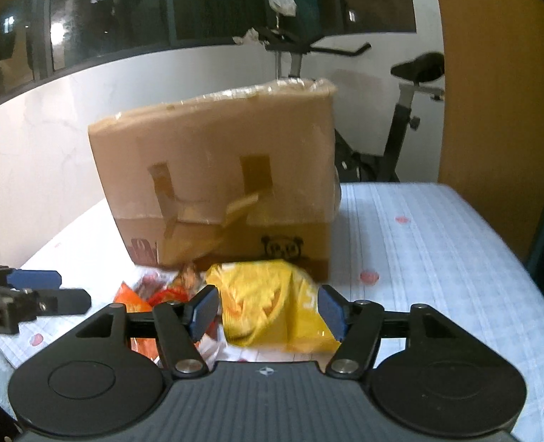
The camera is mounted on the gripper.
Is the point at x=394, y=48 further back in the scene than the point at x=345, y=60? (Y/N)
N

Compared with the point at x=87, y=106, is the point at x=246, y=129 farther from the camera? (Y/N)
N

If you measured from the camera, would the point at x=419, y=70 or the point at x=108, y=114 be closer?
the point at x=419, y=70

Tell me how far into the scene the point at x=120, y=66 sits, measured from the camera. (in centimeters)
95.9 cm

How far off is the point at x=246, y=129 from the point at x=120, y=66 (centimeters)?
120.4 cm

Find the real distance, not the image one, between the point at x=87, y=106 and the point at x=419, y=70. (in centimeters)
137.0 cm

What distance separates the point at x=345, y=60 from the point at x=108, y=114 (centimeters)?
123.5 cm

